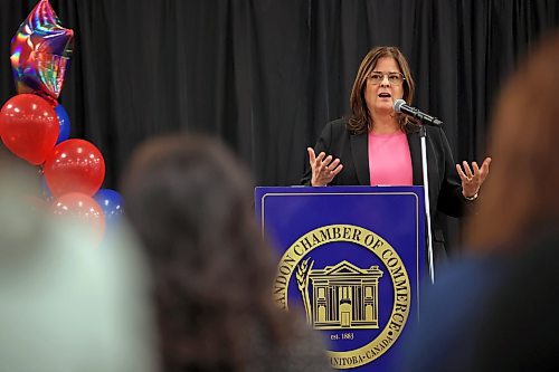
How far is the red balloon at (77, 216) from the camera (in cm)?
718.0
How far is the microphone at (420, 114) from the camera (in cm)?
606.8
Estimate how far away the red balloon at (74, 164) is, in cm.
750.0
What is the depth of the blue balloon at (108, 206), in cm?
781.2
